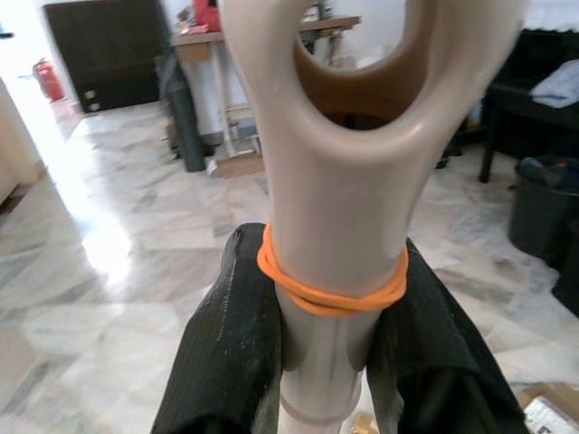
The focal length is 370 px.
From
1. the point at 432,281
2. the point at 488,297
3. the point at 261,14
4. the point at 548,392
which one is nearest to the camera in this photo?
the point at 261,14

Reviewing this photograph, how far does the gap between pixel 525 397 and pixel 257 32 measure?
1.006 metres

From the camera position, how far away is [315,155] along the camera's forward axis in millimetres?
59

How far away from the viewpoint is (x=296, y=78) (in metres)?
0.058

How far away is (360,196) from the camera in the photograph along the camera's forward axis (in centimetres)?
6.3

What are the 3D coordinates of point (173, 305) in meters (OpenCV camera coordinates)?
(-0.382, 0.286, 1.187)

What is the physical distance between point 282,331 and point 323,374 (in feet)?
0.054

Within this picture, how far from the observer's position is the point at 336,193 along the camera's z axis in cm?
6.3

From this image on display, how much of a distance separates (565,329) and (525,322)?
9.2cm

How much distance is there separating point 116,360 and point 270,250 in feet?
3.773

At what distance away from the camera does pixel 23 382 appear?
998 millimetres

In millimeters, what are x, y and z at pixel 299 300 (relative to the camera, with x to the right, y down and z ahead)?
(1, 14, 61)

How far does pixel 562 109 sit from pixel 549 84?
0.316 ft

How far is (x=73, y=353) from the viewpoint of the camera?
1.060 meters

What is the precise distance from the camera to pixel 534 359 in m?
0.904

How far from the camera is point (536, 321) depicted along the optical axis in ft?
3.250

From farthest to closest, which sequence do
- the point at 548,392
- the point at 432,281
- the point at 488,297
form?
the point at 488,297, the point at 548,392, the point at 432,281

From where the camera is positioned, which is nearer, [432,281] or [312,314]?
[312,314]

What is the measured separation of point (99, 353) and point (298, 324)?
1.191 metres

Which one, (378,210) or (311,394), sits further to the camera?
(311,394)

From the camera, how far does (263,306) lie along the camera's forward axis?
66mm

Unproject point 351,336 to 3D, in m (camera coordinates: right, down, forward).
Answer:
(0.011, 0.022, 0.068)

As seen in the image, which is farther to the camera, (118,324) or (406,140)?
(118,324)
